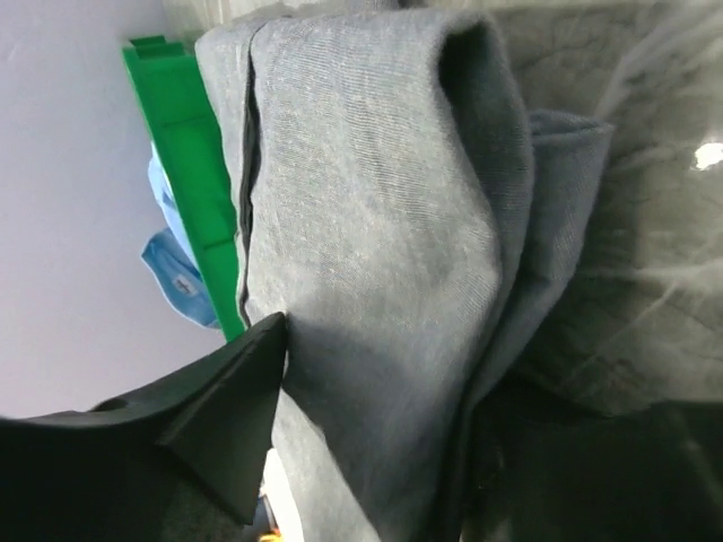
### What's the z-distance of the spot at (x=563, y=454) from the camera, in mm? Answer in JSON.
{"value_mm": 46}

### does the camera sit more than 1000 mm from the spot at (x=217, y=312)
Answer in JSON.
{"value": false}

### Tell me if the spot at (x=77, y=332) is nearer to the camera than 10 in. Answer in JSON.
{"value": false}

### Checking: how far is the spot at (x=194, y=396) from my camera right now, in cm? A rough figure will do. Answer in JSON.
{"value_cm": 8}

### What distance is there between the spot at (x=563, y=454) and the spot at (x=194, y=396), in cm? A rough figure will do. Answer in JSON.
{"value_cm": 6}

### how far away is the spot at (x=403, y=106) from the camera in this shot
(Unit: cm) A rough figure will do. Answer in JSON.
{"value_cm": 7}

